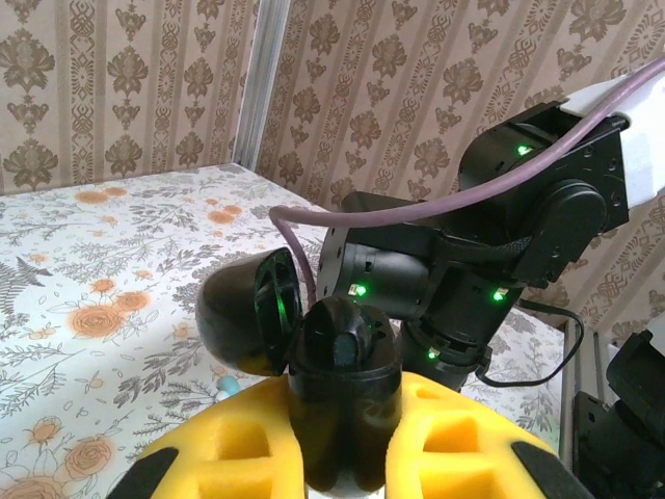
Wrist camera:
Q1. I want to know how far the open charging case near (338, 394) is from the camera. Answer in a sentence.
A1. Seen from the camera, the open charging case near (338, 394) lies at a depth of 65 millimetres.

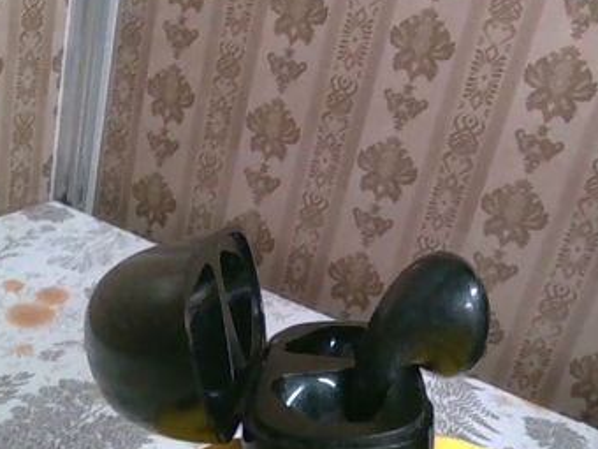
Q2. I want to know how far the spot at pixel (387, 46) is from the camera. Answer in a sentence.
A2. Seen from the camera, the spot at pixel (387, 46) lies at a depth of 705 millimetres.

